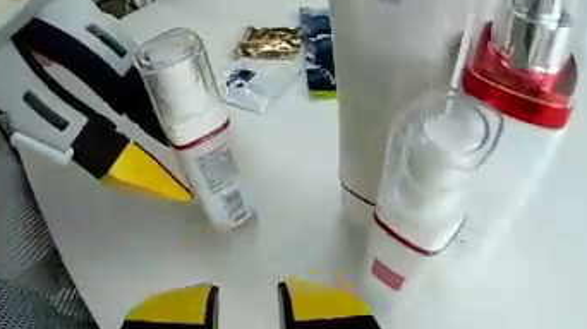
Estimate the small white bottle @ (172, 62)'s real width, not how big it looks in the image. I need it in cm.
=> It's about 2.7 centimetres across.
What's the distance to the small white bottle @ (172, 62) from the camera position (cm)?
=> The depth is 13.3 centimetres.
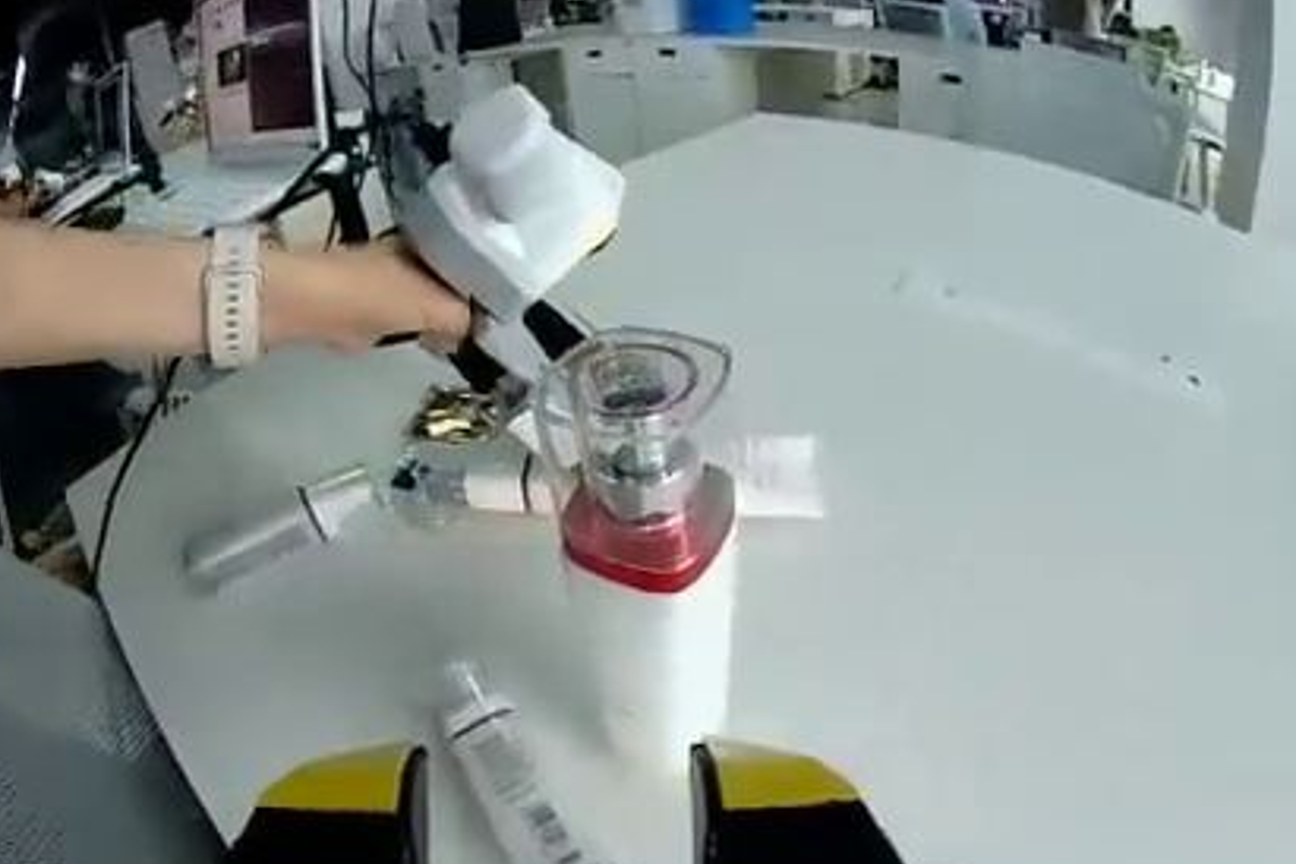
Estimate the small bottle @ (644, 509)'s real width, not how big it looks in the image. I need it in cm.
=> It's about 4.3 centimetres across.
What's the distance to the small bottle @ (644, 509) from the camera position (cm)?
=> The depth is 14.7 centimetres.
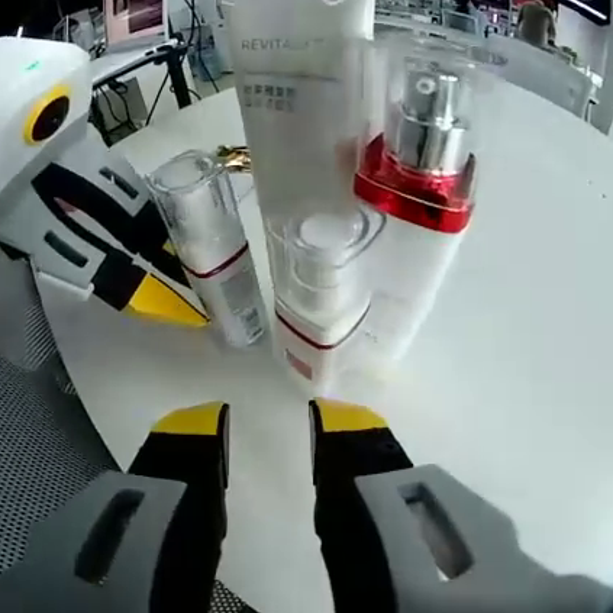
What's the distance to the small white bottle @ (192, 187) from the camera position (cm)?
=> The depth is 10.4 centimetres.
